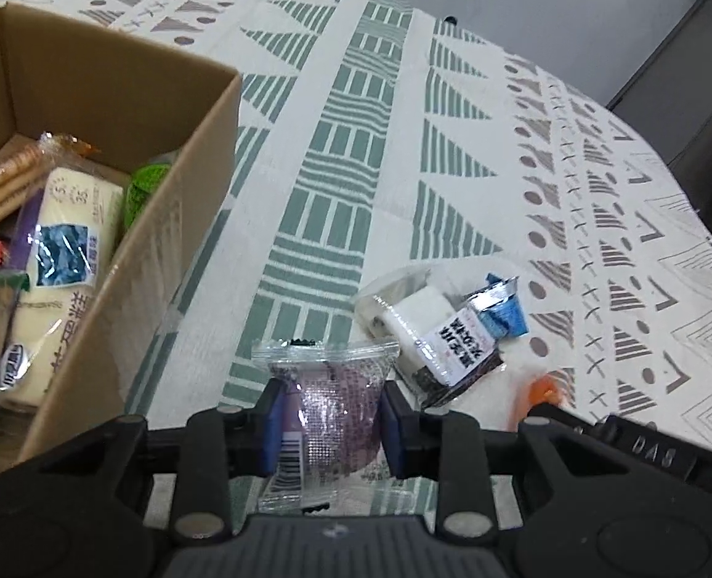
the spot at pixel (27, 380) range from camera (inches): 5.3
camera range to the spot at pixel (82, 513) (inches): 2.1
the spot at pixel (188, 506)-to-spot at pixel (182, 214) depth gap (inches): 3.8
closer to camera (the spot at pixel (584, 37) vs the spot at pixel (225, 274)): spot at pixel (225, 274)
